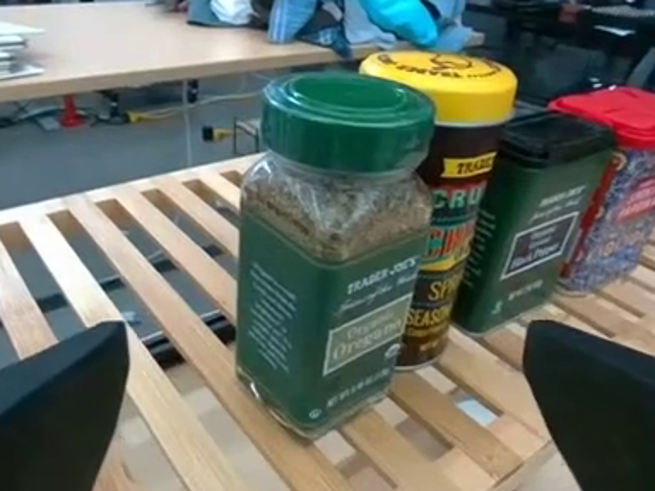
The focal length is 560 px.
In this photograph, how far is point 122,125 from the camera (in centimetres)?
269.8

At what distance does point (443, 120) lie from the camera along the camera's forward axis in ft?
0.541

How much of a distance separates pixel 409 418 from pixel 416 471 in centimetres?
2.7

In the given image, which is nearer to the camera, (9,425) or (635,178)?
(9,425)

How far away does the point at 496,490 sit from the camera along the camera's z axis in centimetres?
18.7

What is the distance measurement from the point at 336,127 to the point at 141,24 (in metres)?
1.317

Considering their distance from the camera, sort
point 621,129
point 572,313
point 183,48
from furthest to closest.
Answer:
point 183,48
point 572,313
point 621,129

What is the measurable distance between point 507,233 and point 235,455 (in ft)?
0.416

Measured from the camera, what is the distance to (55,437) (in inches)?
2.93

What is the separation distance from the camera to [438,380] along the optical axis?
22.1 centimetres

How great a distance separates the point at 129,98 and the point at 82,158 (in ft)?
1.926

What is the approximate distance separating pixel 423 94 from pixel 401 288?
56mm

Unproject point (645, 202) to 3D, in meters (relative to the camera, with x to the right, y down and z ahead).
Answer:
(0.143, -0.019, 0.268)

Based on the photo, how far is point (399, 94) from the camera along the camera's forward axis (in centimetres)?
14.8

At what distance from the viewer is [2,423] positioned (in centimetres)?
6.2

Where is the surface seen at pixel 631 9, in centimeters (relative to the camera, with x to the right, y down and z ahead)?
(96.0, -75.1, 188.2)

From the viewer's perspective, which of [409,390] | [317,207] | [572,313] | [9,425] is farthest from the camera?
[572,313]

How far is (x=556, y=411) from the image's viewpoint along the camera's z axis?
97mm

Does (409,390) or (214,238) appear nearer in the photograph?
(409,390)

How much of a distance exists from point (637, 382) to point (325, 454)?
0.124 metres

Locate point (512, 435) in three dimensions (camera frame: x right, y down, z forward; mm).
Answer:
(63, 66, 199)

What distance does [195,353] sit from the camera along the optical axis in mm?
210

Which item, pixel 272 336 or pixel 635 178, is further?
pixel 635 178
